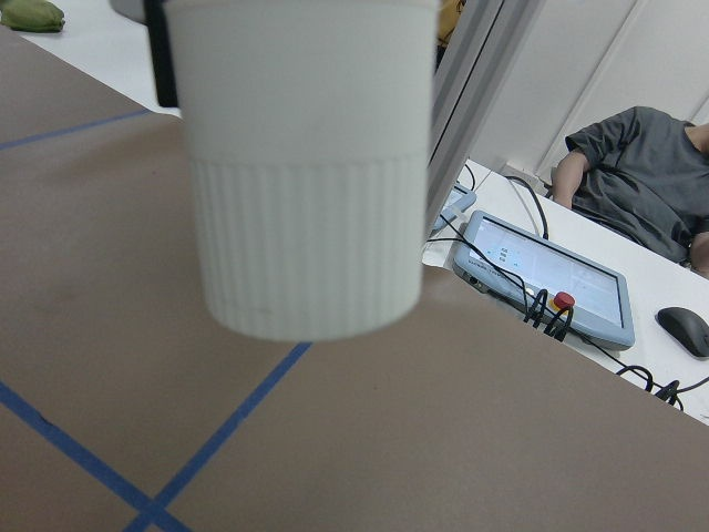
### I want to know how far the point at 548,473 is from the camera.
(A) 19.7 cm
(B) 43.2 cm
(B)

### Distance of the seated person near 643,166 from the lens?
(A) 158.7 cm
(B) 253.1 cm
(A)

### Estimate the distance between the camera and the cup near 305,200.
(A) 5.4 cm
(B) 23.0 cm
(C) 47.3 cm
(D) 11.2 cm
(D)

### Figure out whether the point at 480,323 or the point at 335,384 is nearer the camera.
(A) the point at 335,384
(B) the point at 480,323
(A)

